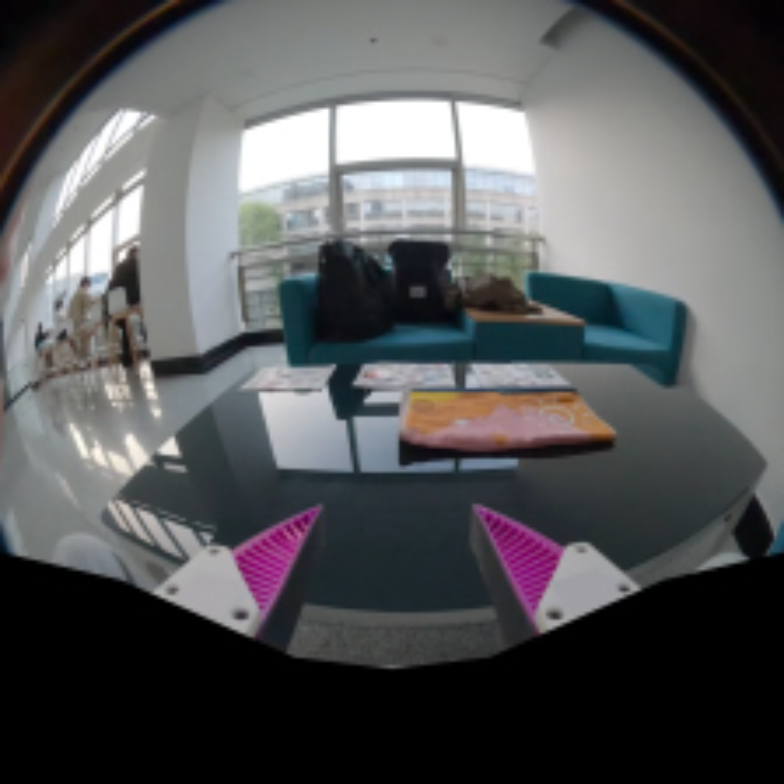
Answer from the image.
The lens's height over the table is twenty-four centimetres.
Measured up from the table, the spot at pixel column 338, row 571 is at zero centimetres.
